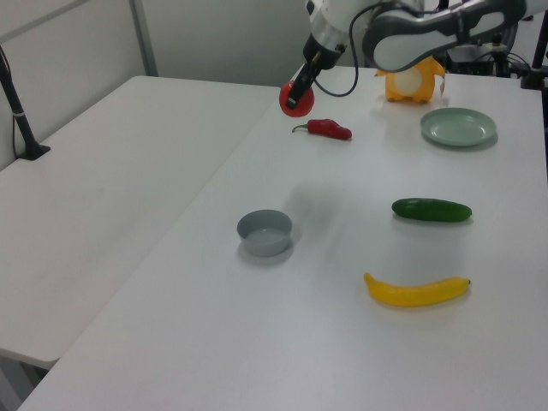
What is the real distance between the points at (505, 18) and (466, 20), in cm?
6.0
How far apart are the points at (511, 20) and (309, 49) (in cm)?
36.8
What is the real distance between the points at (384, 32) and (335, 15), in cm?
12.4
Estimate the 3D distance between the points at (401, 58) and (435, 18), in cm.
8.1
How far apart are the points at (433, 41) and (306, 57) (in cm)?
27.3
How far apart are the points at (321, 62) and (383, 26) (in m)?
0.186
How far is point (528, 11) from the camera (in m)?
0.836
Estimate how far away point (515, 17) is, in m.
0.830
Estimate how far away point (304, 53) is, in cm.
105.0
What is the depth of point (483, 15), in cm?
82.8
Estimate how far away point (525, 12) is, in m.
0.833
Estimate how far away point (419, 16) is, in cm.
91.1
